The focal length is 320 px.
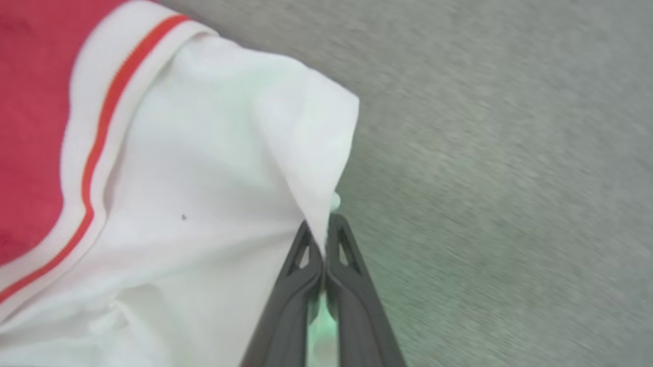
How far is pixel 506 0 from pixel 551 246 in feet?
0.360

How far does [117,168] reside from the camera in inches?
4.05

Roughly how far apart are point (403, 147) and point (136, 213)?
10.0 cm

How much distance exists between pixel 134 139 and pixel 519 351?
170 mm

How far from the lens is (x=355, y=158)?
0.416 ft

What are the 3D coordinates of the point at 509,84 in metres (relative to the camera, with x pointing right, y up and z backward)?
(0.079, 0.043, -0.139)

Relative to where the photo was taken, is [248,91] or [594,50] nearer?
[248,91]

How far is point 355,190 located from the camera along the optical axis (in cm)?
12.7

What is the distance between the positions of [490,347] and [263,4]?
16.7cm

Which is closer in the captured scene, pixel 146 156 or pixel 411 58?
pixel 146 156

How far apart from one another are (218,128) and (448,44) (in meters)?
0.101

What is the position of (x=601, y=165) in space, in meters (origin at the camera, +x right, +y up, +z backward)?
(0.123, 0.008, -0.146)

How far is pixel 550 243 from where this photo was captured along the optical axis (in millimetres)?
140

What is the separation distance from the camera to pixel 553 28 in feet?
0.474

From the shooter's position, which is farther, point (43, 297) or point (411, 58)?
point (411, 58)

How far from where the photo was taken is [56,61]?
0.093 metres

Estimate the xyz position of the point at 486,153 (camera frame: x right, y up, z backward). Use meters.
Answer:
(0.066, 0.012, -0.136)

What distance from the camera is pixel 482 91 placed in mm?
136

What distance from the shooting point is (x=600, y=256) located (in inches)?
5.69

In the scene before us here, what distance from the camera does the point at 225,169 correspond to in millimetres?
103

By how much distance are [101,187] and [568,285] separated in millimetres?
186
